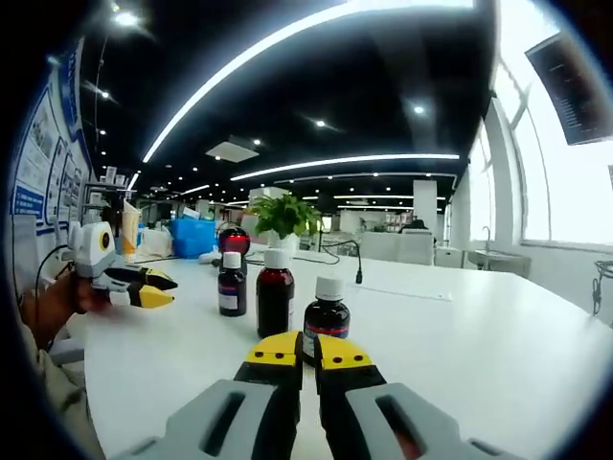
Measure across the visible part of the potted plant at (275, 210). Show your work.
True size ≈ 27.9 cm
Edges: (261, 196), (300, 235)
Size in the image = √((300 - 261)² + (235 - 196)²) = 55 px
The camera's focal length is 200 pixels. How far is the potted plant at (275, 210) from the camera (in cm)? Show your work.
Depth = focal length · true size / size in the image = 200 · 27.9 / 55 = 101.5 cm
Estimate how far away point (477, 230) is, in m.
2.762
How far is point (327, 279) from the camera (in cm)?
18.8
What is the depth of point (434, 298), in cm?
40.8
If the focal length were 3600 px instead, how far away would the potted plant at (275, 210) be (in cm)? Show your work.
Depth = focal length · true size / size in the image = 3600 · 27.9 / 55 = 1826.2 cm
